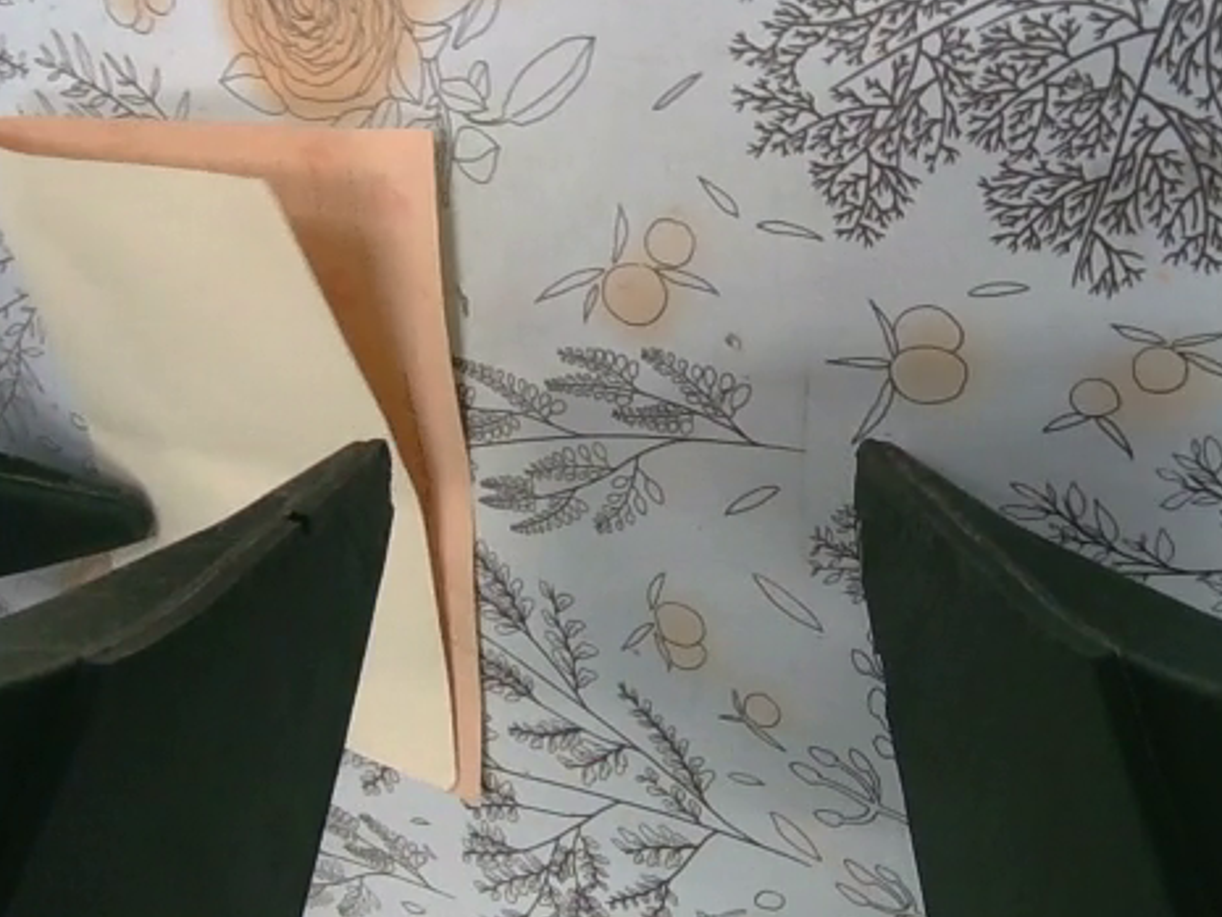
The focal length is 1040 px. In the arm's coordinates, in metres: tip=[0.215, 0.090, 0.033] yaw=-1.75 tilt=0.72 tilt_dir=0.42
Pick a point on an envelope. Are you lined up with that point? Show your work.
Envelope: at (235, 279)
Where the gripper would land if lowered straight down: (685, 411)
Offset right in the picture ≈ -0.086 m
Offset up in the picture ≈ 0.015 m
Picture right, in the arm's axes = (cos(yaw), sin(yaw)) = (cos(-1.75), sin(-1.75)) = (-0.178, -0.984)
Picture up, in the arm's axes = (-sin(yaw), cos(yaw)) = (0.984, -0.178)
Move = offset right · picture right + offset up · picture up = -0.086 · (-0.178, -0.984) + 0.015 · (0.984, -0.178) = (0.030, 0.082) m
Target = tip + move = (0.215, 0.090) + (0.030, 0.082) = (0.245, 0.172) m
Length of the move = √(0.030² + 0.082²) = 0.087 m
Lined up (within 0.02 m)? 0.087 ≥ 0.02, so no
